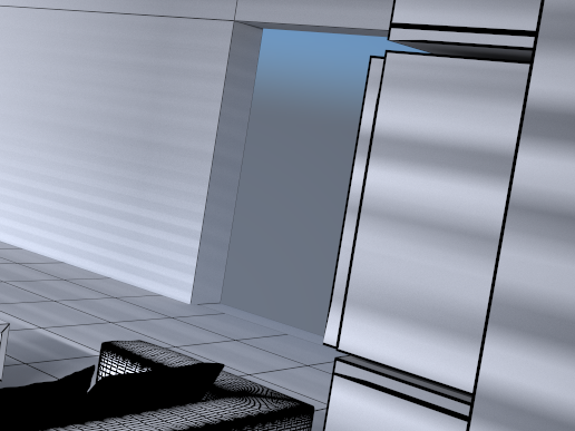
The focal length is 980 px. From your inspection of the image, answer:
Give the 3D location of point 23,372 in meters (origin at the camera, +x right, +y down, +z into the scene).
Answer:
(-1.38, 0.83, 5.09)

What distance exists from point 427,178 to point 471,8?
0.22 metres

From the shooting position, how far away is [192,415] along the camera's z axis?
3079 mm

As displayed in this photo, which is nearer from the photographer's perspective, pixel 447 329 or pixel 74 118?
pixel 447 329

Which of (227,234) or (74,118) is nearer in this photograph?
(227,234)

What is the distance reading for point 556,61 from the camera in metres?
0.99

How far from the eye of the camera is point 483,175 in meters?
1.23

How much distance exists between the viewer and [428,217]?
128 centimetres

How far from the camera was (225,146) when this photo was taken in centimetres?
765

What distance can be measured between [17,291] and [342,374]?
6.05m

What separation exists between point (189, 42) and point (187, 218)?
4.59 feet

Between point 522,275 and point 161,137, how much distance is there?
702 cm

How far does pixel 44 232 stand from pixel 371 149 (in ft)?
25.4

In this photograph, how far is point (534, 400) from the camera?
1.00m

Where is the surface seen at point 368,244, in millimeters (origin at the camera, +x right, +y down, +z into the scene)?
(105, 38, 1327)

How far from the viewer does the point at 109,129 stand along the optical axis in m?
8.24

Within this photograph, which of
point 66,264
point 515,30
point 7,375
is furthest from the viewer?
point 66,264

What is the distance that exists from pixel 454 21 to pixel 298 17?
5.97m

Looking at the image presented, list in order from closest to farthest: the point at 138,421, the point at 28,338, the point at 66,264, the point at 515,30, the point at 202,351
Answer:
the point at 515,30
the point at 138,421
the point at 28,338
the point at 202,351
the point at 66,264

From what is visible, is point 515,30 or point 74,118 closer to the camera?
point 515,30

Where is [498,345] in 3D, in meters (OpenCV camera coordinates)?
(0.21, 0.13, 1.02)

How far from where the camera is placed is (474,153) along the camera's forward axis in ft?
4.07

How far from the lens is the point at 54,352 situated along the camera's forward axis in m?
5.58
